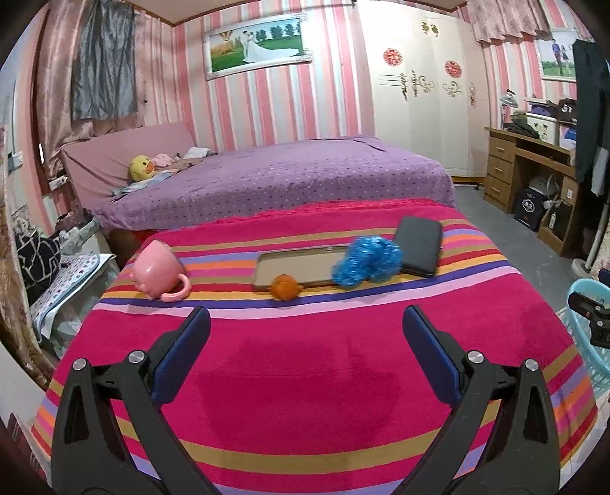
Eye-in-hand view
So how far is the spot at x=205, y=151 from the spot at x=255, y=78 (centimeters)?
110.3 centimeters
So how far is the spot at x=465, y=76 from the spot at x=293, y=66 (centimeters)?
203.5 centimeters
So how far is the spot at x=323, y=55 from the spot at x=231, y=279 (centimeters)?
296.7 centimeters
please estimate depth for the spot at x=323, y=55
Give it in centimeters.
217.4 centimeters
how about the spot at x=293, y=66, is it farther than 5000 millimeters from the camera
nope
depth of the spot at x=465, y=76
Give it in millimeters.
1676 millimeters
